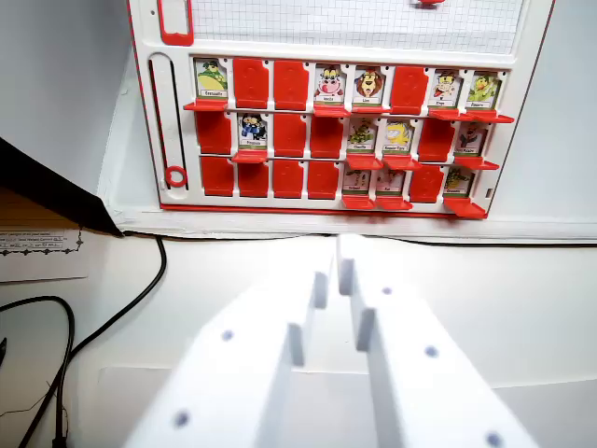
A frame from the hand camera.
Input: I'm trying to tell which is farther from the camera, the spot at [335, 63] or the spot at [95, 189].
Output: spot at [95, 189]
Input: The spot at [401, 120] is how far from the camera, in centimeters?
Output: 27.9
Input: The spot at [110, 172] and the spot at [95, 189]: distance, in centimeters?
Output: 2.2
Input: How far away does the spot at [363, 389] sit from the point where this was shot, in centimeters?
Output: 27.7
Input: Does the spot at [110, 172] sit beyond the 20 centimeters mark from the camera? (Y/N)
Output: Y
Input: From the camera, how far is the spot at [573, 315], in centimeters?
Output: 30.8
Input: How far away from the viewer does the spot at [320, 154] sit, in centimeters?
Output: 28.4
